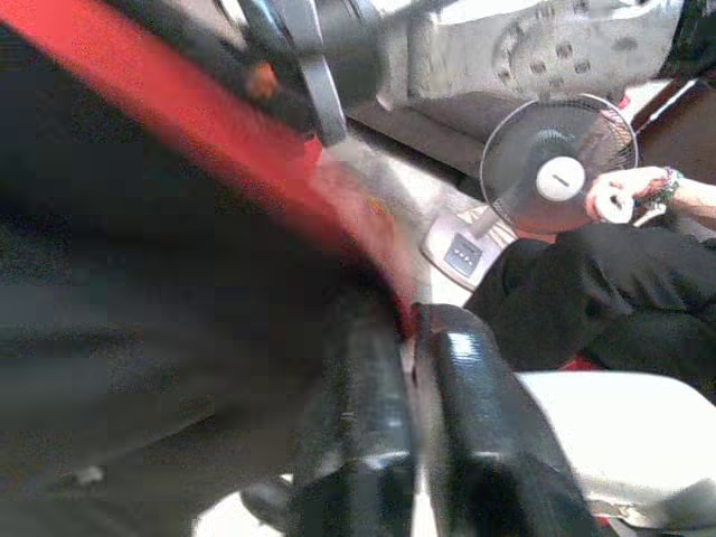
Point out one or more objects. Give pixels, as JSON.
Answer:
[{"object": "fan", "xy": [555, 168]}]

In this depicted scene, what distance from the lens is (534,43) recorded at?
0.19 metres

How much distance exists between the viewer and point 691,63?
0.614 ft

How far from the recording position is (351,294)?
8.0 centimetres

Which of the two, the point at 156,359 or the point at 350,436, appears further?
the point at 156,359

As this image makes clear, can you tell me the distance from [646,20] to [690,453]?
22.3 cm

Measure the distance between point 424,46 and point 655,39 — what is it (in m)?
0.09

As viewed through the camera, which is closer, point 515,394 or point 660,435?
point 515,394

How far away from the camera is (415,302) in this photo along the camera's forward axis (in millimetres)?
82

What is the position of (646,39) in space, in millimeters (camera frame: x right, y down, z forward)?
(115, -94, 184)

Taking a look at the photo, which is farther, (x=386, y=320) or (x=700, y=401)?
(x=700, y=401)

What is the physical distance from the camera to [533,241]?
762 millimetres

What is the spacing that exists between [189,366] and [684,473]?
10.83 inches

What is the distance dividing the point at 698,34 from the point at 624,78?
0.090ft

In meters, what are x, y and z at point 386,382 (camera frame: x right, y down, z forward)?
(0.003, 0.015, 0.061)

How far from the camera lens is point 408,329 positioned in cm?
8.0

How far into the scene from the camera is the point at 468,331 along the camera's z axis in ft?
0.22

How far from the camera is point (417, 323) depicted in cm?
7.5
